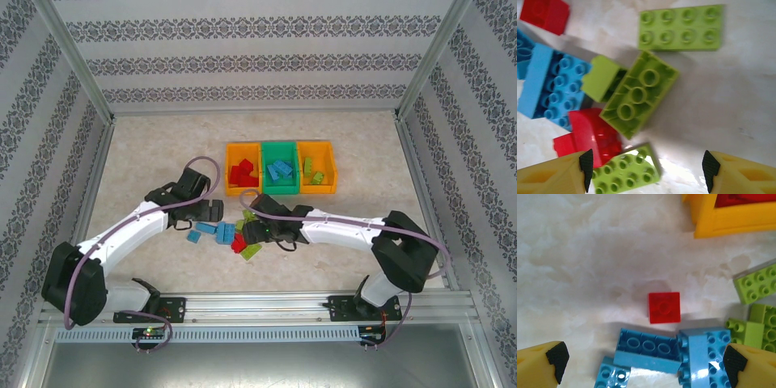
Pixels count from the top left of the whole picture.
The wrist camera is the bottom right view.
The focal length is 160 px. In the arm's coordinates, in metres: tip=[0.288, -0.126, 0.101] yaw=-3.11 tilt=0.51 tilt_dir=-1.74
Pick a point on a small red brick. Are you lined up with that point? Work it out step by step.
Small red brick: at (664, 307)
Going straight down, the gripper lands at: (636, 325)
Offset right in the image ~ 0.027 m
Offset up in the image ~ 0.021 m
Image right, in the arm's axes = (cos(yaw), sin(yaw)) = (cos(-3.11), sin(-3.11)) = (-1.000, -0.032)
Image up, in the arm's axes = (-sin(yaw), cos(yaw)) = (0.032, -1.000)
Move = offset right * image right + offset up * image up = 0.027 * (-1.000, -0.032) + 0.021 * (0.032, -1.000) = (-0.026, -0.022) m
Goal = tip + move = (0.288, -0.126) + (-0.026, -0.022) = (0.262, -0.148) m
Distance to move = sqrt((-0.026)**2 + (-0.022)**2) = 0.034 m
Lined up (within 0.02 m)? 0.034 >= 0.02, so no
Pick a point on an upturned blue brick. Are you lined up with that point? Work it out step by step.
Upturned blue brick: at (650, 349)
Going straight down, the gripper lands at: (636, 325)
Offset right in the image ~ 0.013 m
Offset up in the image ~ -0.021 m
Image right, in the arm's axes = (cos(yaw), sin(yaw)) = (cos(-3.11), sin(-3.11)) = (-1.000, -0.032)
Image up, in the arm's axes = (-sin(yaw), cos(yaw)) = (0.032, -1.000)
Move = offset right * image right + offset up * image up = 0.013 * (-1.000, -0.032) + (-0.021) * (0.032, -1.000) = (-0.014, 0.021) m
Goal = tip + move = (0.288, -0.126) + (-0.014, 0.021) = (0.274, -0.105) m
Distance to move = sqrt((-0.014)**2 + 0.021**2) = 0.025 m
Lined up (within 0.02 m)? 0.025 >= 0.02, so no
